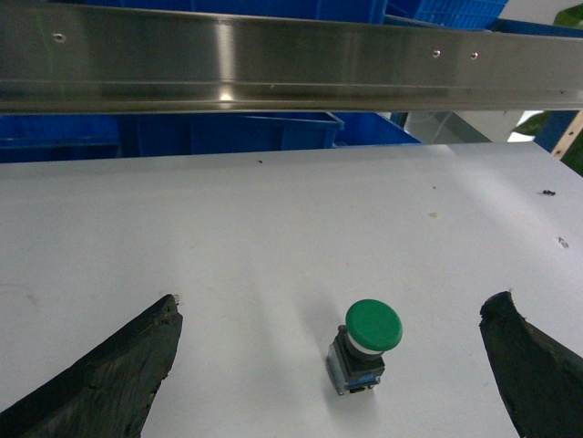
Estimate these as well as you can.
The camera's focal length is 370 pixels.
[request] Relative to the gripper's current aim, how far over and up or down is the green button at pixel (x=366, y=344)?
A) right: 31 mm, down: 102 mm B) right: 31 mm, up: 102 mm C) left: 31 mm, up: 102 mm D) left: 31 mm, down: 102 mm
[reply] A
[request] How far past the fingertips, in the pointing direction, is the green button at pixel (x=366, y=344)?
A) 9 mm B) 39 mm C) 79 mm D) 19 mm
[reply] C
